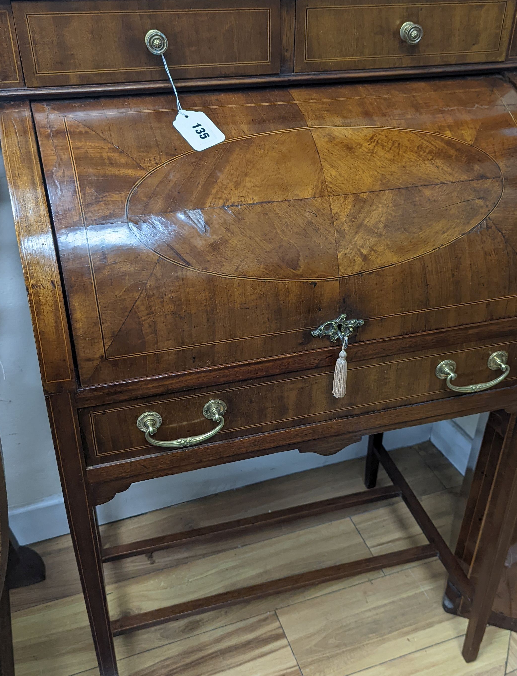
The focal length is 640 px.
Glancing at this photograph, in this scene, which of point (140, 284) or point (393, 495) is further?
point (393, 495)

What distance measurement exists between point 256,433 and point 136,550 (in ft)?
2.56

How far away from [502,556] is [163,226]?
101 centimetres

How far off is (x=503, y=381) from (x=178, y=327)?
1.96 ft

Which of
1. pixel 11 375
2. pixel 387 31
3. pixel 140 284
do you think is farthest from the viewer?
pixel 11 375

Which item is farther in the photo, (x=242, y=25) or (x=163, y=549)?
(x=163, y=549)

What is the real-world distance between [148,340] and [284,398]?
0.81ft

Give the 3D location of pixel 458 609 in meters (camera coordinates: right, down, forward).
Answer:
(0.50, 0.68, 1.62)

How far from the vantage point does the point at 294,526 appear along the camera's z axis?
1859 millimetres

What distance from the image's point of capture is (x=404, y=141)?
0.99 m

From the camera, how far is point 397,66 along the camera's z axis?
1.05 meters

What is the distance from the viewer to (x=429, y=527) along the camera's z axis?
1613 mm

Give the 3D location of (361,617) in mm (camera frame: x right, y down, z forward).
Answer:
(260, 703, 1622)

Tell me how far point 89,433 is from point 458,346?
0.60 metres

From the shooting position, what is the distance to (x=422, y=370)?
1.06 m

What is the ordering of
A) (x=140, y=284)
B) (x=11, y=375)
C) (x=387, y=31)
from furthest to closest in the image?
(x=11, y=375), (x=387, y=31), (x=140, y=284)

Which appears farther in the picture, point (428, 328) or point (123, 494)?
point (123, 494)

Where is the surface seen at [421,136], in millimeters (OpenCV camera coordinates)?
(257, -317, 999)

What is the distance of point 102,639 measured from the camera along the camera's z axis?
1152 millimetres

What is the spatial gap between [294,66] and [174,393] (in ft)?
1.79

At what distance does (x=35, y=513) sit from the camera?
1.77m

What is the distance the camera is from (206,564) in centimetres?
175

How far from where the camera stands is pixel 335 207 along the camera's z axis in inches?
36.6
